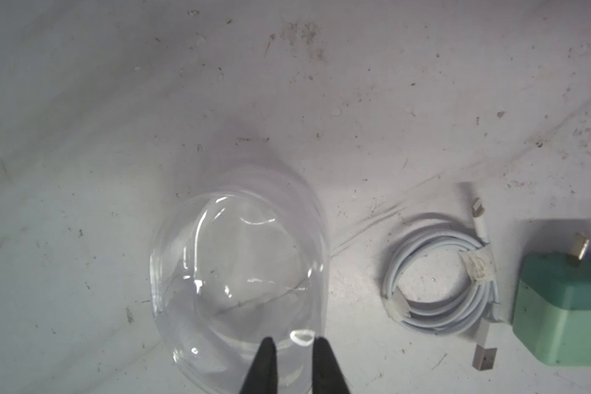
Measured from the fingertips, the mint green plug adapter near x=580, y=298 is five inches away.
